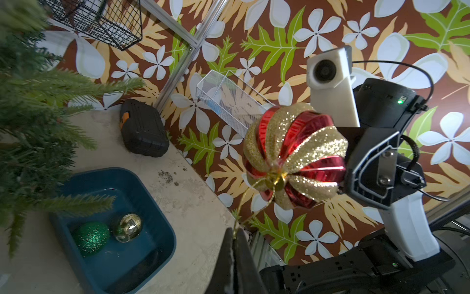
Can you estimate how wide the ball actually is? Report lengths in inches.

About 2.6 in

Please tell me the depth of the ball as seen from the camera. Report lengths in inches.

About 3.8 in

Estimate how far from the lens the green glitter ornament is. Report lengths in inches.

About 11.4 in

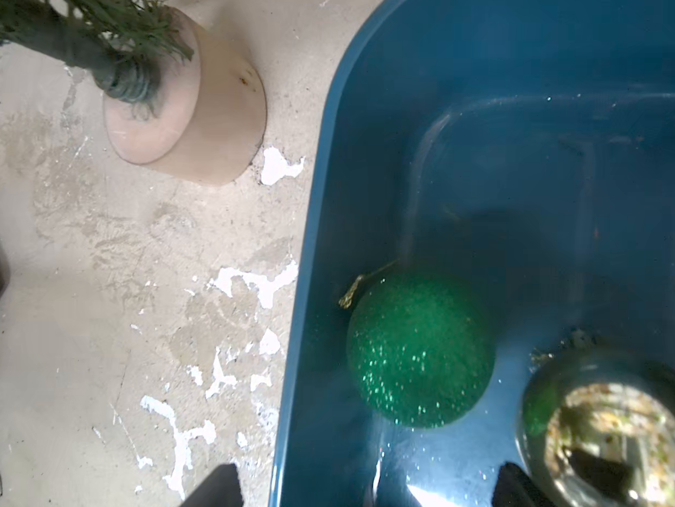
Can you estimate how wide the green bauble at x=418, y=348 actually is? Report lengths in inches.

About 2.1 in

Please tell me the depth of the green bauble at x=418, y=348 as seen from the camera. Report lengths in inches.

About 4.9 in

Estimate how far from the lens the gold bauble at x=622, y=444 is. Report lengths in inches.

About 4.2 in

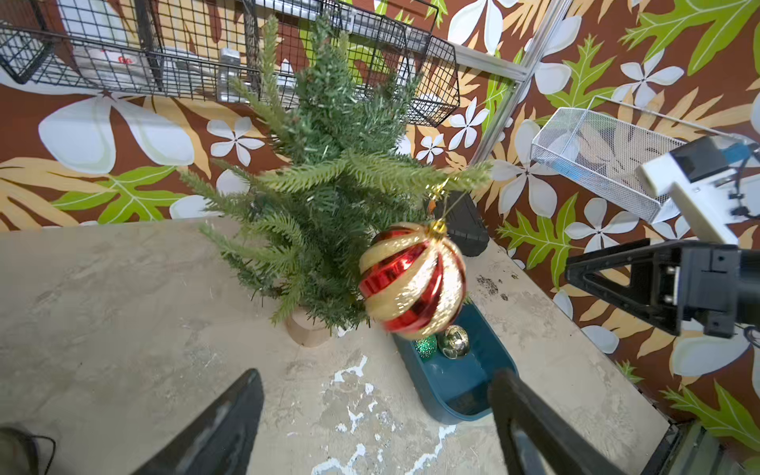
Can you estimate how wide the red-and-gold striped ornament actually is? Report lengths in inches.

About 2.7 in

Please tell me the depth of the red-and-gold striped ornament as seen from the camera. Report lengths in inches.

About 6.1 in

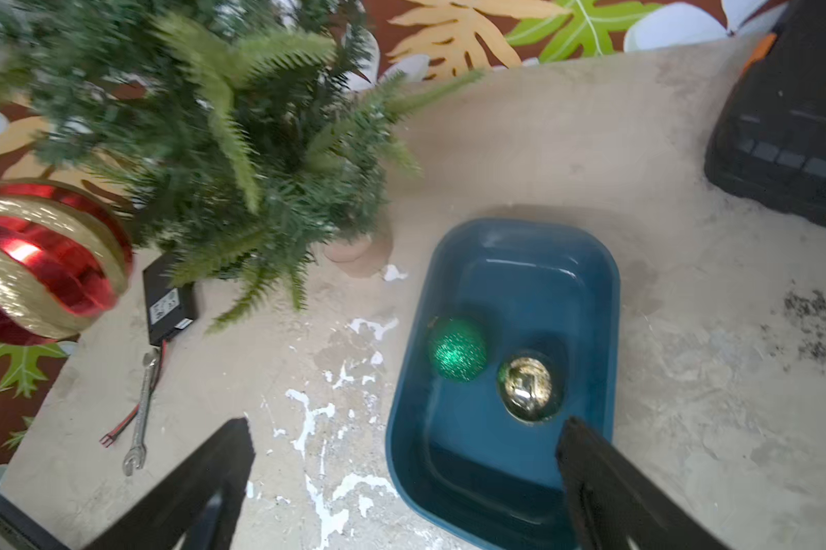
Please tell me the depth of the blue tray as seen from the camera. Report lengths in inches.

About 14.9 in

